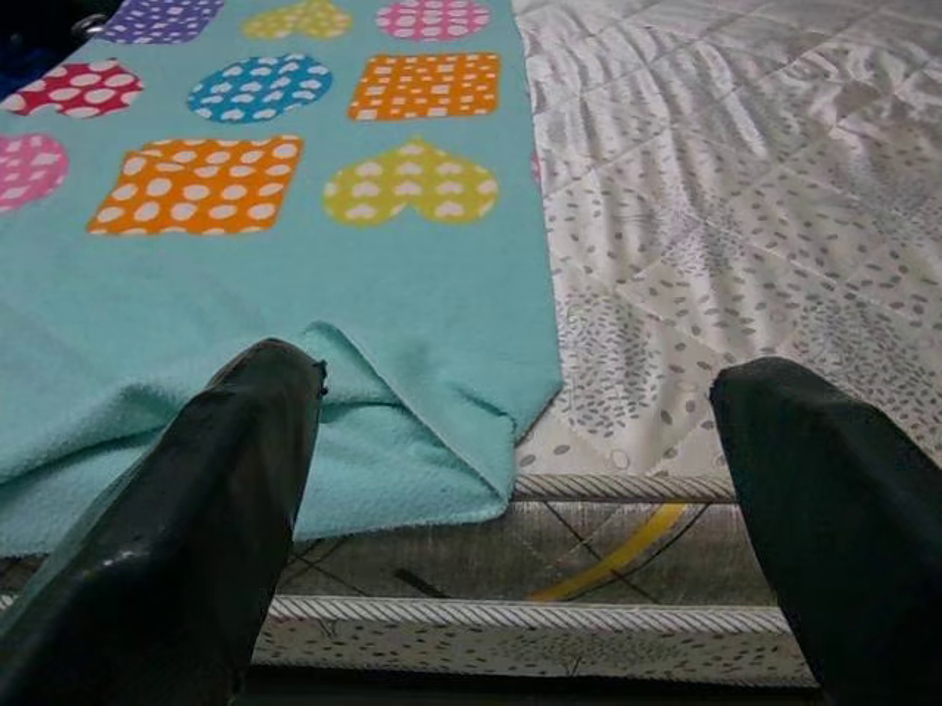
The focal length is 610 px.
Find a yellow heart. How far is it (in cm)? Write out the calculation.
Position in the image: (446, 187)
Opposite edges: (326, 183), (494, 178)
Span in the image = √((494 − 326)² + (183 − 178)²) = 168 px
Real span ≈ 12.8 cm
Depth = focal length × real span / span in the image = 610 × 12.8 / 168 = 46.5 cm
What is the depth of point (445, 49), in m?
0.63
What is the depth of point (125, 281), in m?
0.38
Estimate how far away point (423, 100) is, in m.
0.55
